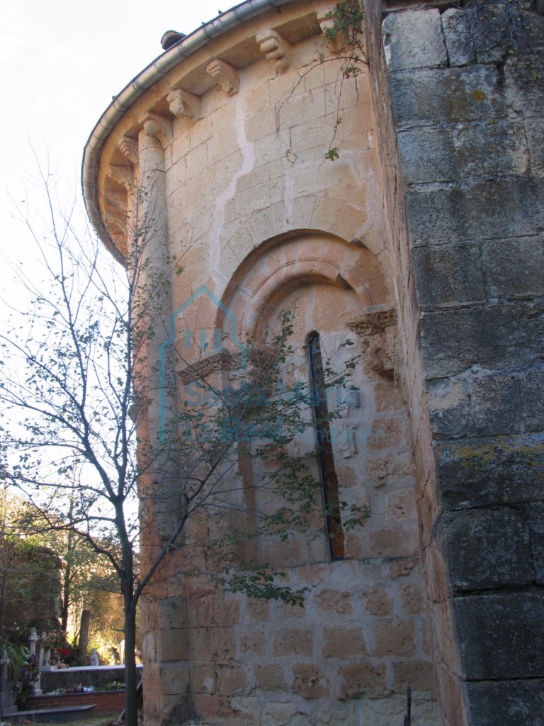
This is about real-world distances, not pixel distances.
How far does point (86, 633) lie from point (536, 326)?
65.0ft

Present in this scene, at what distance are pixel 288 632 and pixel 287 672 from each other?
11.7 inches

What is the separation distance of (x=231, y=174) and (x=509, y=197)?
4894 mm

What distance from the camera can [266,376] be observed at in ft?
19.7

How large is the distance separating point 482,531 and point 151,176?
653cm

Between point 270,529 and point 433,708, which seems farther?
point 270,529

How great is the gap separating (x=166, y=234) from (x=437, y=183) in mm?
5370

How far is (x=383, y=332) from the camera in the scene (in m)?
5.96

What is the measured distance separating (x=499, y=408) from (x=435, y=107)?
123 centimetres

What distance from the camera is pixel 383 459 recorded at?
584cm

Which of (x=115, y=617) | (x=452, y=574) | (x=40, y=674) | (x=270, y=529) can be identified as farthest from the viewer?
(x=115, y=617)

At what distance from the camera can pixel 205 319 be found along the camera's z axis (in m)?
7.09

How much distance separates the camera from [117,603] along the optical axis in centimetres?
2491

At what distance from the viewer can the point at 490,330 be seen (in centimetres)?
254

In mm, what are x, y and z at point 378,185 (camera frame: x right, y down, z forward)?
(934, -1555, 6316)

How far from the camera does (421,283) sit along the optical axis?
2.61 meters

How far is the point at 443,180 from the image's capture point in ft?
9.01

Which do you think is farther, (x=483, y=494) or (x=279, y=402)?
(x=279, y=402)

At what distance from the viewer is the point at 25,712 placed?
1114 centimetres

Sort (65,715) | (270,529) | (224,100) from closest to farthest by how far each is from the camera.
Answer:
(270,529) → (224,100) → (65,715)

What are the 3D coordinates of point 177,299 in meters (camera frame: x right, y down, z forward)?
(-0.98, -0.66, 7.45)

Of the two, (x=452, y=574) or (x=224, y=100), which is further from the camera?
(x=224, y=100)

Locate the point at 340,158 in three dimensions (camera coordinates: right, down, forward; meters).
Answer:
(0.62, -1.86, 6.56)
